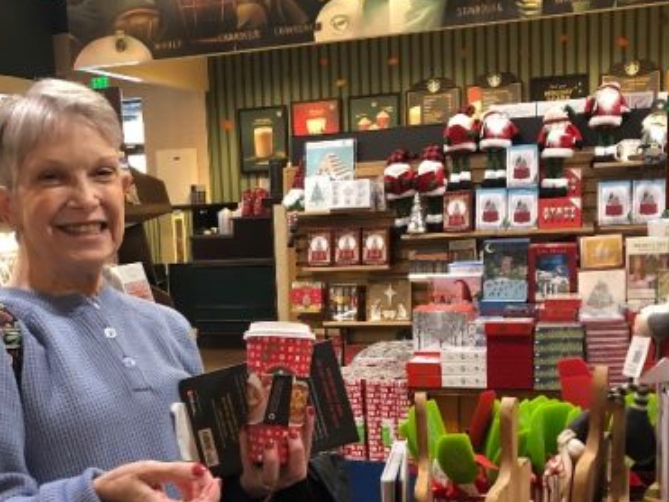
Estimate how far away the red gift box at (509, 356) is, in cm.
423.8
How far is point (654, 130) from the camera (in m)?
4.805
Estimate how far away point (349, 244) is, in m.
5.746
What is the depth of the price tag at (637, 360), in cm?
171.2
